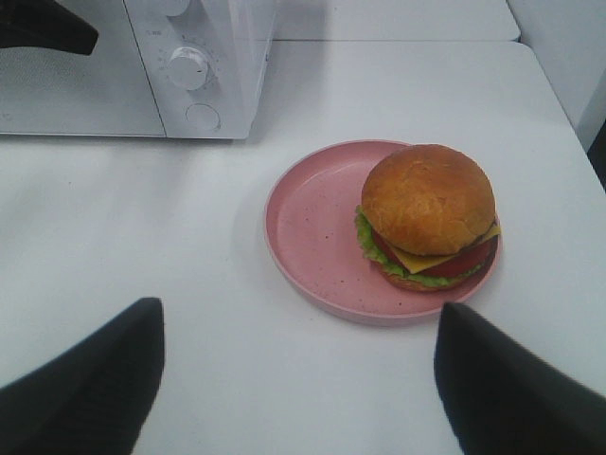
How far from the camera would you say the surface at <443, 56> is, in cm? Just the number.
63.5
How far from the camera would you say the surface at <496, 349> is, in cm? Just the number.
9.3
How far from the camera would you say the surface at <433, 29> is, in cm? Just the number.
68.2
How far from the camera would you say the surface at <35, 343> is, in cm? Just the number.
38.5
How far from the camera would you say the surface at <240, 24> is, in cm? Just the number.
45.0
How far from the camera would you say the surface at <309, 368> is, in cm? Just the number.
35.8
